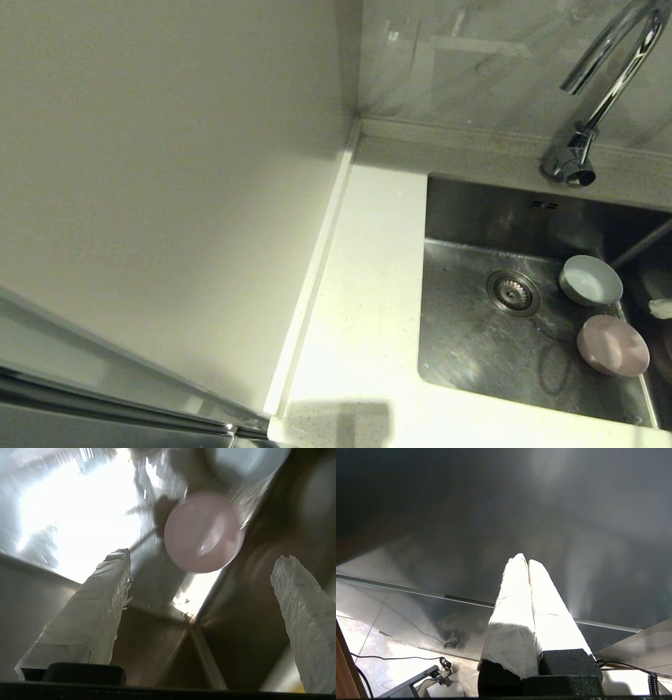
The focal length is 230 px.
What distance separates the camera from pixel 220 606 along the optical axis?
39.8 cm

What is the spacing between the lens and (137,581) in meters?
0.401

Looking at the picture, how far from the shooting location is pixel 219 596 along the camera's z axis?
404 millimetres

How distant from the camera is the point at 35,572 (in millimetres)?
363

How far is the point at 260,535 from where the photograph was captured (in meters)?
0.348

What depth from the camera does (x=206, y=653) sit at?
0.365 metres
